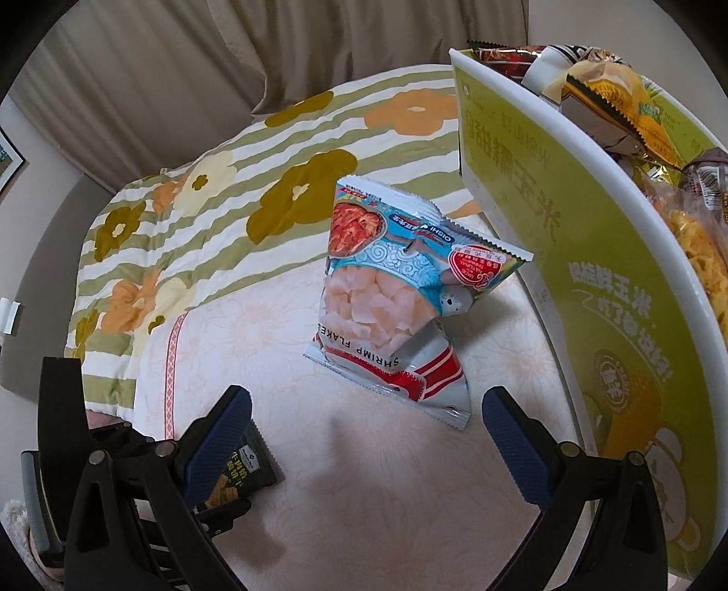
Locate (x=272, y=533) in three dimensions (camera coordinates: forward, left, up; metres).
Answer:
(0.147, 0.067, -0.162)

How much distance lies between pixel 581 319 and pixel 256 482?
21.7 centimetres

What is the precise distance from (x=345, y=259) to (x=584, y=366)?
0.438 ft

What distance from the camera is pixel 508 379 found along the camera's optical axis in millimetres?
153

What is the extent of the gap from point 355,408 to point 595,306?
0.149 meters

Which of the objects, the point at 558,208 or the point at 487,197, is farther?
the point at 487,197

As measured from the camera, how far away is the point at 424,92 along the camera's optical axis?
63.5cm

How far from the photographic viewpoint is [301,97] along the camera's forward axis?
0.886 metres

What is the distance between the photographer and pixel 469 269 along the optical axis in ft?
0.362

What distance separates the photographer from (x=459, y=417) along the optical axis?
0.482 ft

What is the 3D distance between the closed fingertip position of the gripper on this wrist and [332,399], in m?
0.061

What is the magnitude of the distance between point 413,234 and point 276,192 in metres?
0.592

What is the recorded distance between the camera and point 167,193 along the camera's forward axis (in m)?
0.847

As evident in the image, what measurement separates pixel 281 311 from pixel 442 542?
0.686 ft

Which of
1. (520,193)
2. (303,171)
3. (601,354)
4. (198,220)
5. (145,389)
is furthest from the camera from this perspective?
(198,220)

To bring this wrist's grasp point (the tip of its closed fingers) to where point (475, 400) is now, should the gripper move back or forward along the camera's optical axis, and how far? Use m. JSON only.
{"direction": "forward", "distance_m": 0.025}

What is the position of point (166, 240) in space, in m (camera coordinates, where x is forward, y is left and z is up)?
(0.706, 0.637, 0.227)

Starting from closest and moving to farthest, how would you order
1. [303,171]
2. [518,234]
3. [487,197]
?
[518,234] < [487,197] < [303,171]

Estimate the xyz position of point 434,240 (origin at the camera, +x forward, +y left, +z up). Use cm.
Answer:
(11.8, -3.1, 3.1)

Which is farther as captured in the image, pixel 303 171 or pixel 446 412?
pixel 303 171

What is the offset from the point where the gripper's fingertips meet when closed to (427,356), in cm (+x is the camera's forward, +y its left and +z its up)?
(-0.2, -2.8, 1.5)

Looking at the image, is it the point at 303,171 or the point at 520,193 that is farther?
the point at 303,171

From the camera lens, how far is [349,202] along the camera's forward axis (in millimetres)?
147

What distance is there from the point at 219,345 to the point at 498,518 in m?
0.257

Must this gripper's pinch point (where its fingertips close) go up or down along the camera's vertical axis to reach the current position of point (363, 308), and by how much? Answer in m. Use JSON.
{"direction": "up", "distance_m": 0.038}

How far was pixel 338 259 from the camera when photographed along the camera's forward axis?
0.138m

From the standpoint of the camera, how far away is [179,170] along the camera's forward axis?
0.970m
